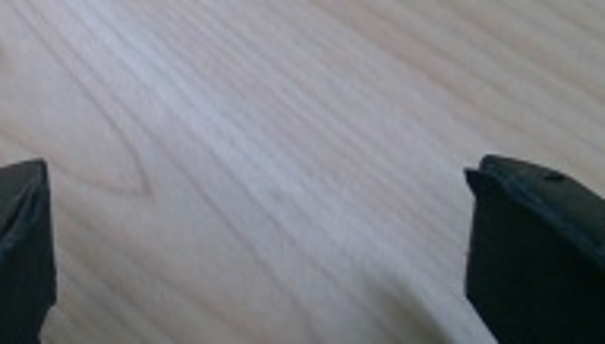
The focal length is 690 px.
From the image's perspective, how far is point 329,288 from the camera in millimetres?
118

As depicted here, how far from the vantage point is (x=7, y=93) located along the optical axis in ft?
0.402

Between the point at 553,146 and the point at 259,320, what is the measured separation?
0.222ft

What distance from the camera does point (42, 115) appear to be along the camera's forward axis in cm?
12.2

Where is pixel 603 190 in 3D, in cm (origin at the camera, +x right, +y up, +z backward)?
(5.6, -0.3, -13.8)

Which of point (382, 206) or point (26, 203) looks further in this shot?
point (382, 206)

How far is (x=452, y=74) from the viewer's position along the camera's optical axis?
0.143 meters

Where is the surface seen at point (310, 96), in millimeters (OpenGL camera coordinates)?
(1, 15, -134)

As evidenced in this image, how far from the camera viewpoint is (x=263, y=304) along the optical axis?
4.52 inches

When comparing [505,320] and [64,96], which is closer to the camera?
[505,320]

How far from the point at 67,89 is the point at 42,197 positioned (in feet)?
0.158

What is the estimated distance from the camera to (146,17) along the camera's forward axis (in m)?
0.135

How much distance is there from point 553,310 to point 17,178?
0.065 m

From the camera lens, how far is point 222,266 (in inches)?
4.57

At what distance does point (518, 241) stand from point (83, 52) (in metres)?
0.086

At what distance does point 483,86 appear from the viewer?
0.468ft

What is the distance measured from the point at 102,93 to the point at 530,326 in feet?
0.273

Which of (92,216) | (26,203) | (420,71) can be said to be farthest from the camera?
(420,71)

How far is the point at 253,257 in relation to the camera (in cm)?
11.8

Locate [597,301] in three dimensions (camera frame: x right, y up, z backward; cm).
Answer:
(2.9, -1.3, -7.3)

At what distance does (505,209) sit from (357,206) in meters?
0.039

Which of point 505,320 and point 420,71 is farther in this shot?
point 420,71

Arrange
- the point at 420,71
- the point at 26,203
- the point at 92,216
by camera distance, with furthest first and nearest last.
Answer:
the point at 420,71, the point at 92,216, the point at 26,203
